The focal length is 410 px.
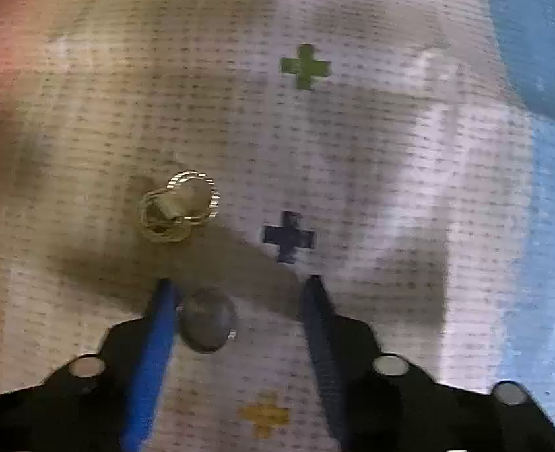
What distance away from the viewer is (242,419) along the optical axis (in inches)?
4.50

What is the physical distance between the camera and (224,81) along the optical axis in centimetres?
12.9

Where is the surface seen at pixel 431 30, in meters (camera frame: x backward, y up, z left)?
(-0.135, 0.074, -0.061)

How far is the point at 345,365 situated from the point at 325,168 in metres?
0.065

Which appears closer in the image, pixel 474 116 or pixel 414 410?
pixel 414 410

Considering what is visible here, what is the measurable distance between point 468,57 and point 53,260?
16.7 cm

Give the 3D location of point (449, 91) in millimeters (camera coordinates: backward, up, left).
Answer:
(-128, 46, -61)

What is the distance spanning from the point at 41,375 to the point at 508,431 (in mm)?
133

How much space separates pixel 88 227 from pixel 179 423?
0.228 ft

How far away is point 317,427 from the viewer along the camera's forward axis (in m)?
0.114

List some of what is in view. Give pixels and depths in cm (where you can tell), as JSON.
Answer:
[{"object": "gold earrings", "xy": [178, 209], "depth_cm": 12.4}, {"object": "ring", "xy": [208, 319]}]

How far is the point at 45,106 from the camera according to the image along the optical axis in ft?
0.415

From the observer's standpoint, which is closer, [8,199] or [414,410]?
[414,410]

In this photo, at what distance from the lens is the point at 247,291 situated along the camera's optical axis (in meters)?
0.121

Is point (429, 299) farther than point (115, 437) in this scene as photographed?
Yes

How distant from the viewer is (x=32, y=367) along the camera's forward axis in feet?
0.372

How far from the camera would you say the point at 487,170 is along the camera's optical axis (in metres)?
0.126

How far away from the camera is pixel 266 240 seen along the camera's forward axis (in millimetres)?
123
